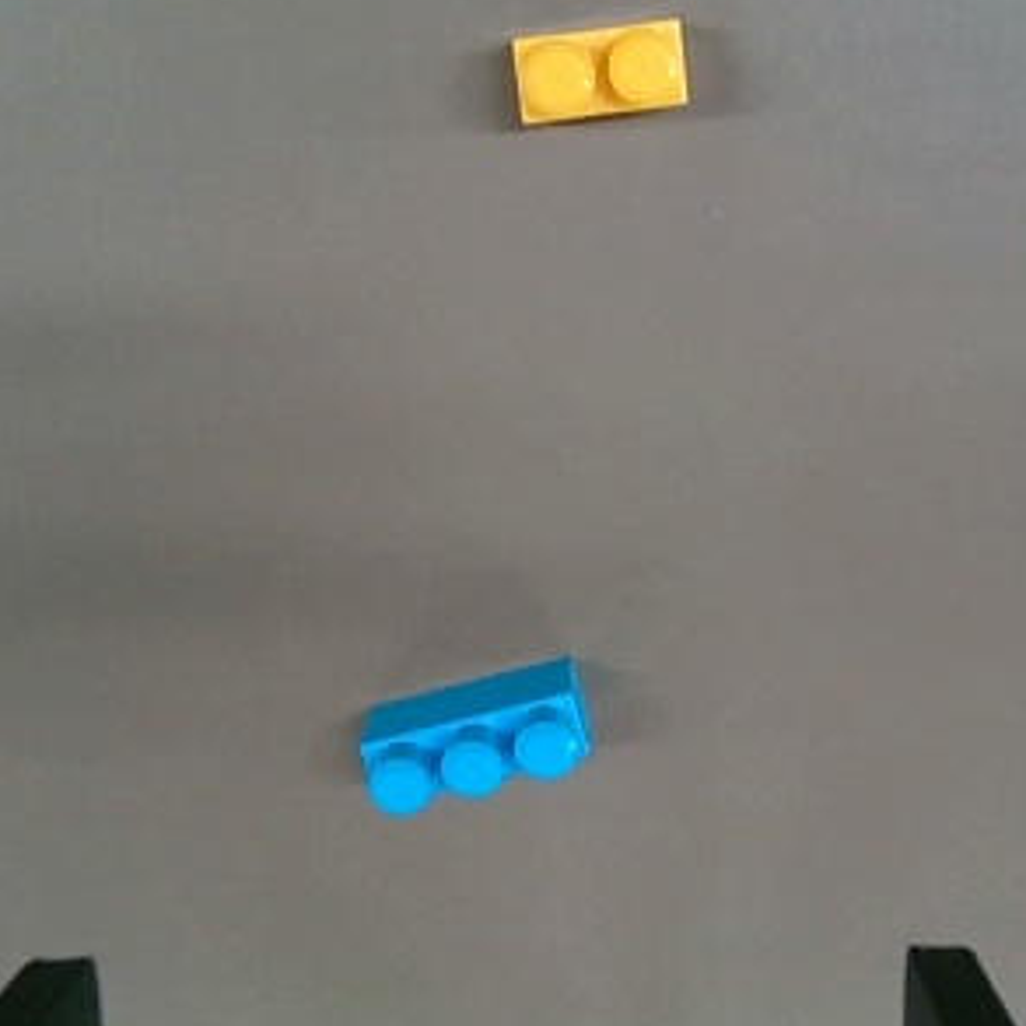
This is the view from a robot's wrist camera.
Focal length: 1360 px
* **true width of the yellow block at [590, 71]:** 3.1 cm
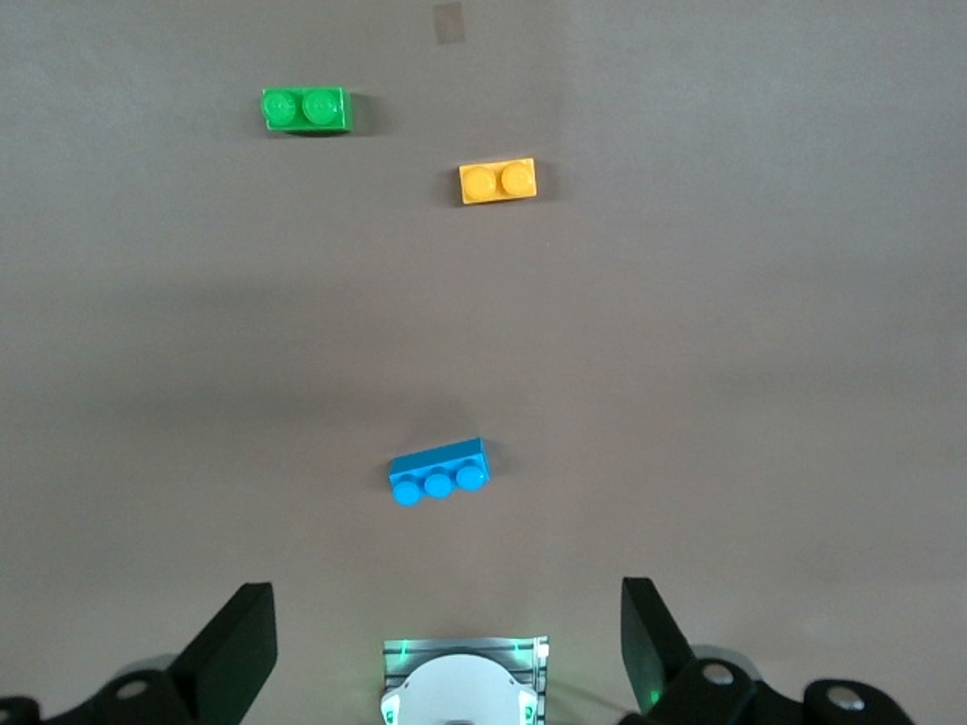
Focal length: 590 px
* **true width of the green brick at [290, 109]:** 3.1 cm
